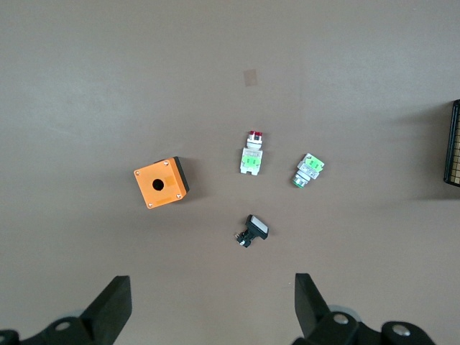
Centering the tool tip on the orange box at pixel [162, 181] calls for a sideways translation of 12.2 cm to the left.
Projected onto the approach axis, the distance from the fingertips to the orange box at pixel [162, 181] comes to 36.0 cm.
